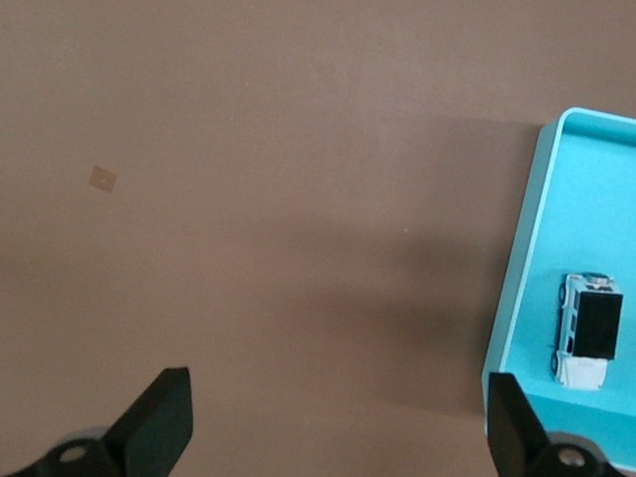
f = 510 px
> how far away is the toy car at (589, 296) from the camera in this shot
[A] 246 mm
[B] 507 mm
[B]
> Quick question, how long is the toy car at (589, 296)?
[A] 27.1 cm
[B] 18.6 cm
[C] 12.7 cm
[C]
